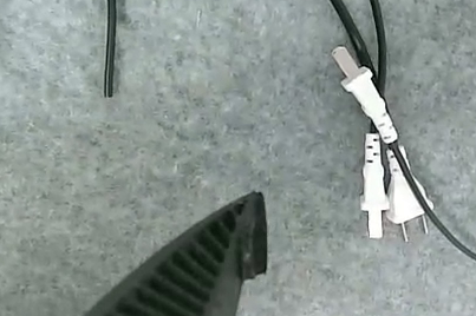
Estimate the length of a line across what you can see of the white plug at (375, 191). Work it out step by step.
Real span ~ 5.3 cm
Edges: (375, 133), (375, 237)
Span in the image = 237 - 133 = 104 px
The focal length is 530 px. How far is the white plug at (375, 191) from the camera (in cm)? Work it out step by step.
Distance = focal length * real span / span in the image = 530 * 5.3 / 104 = 27.0 cm
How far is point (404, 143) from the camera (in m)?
0.290
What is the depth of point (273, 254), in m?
0.279
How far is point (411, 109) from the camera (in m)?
0.288
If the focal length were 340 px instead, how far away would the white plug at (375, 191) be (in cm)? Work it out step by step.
Distance = focal length * real span / span in the image = 340 * 5.3 / 104 = 17.3 cm
